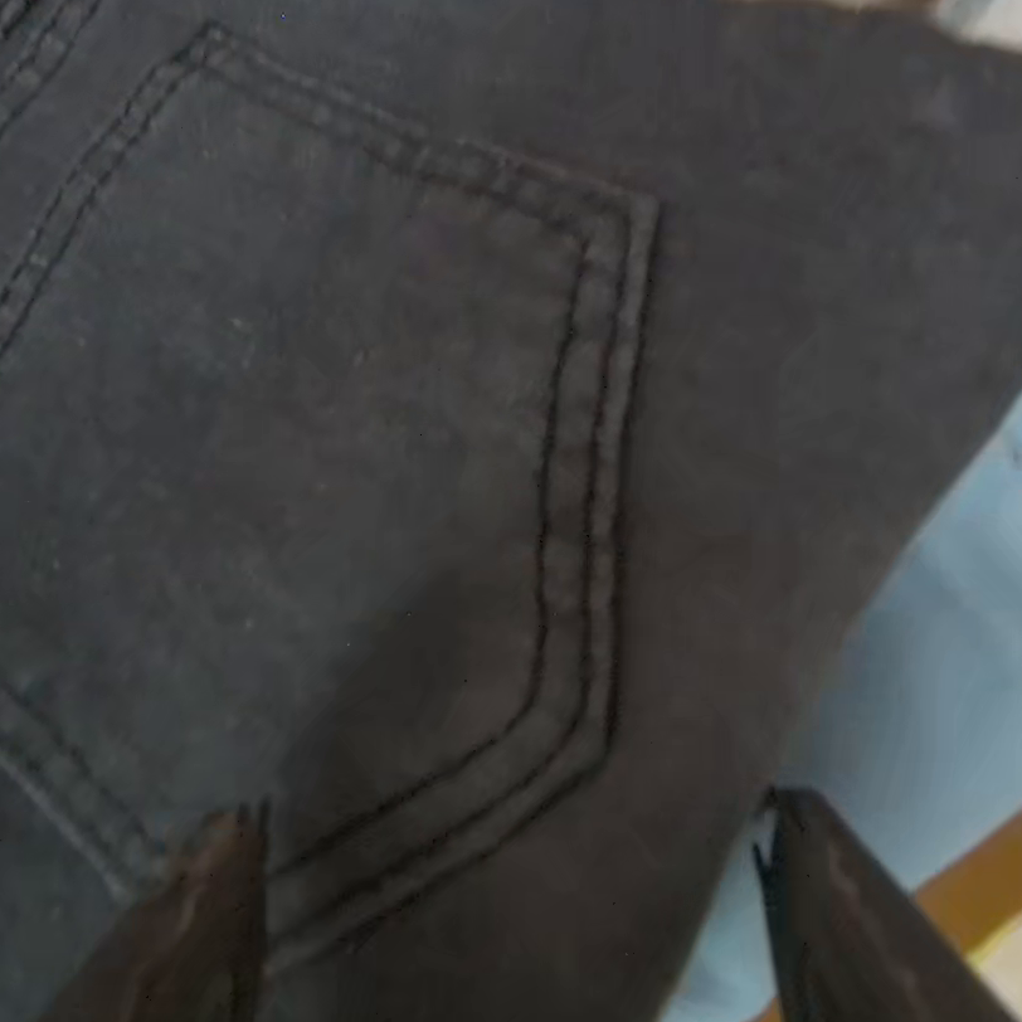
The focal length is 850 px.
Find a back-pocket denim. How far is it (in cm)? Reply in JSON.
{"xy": [300, 354], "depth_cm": 12.9}
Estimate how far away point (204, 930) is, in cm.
7.3
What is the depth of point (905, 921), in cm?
7.0
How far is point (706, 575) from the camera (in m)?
0.093
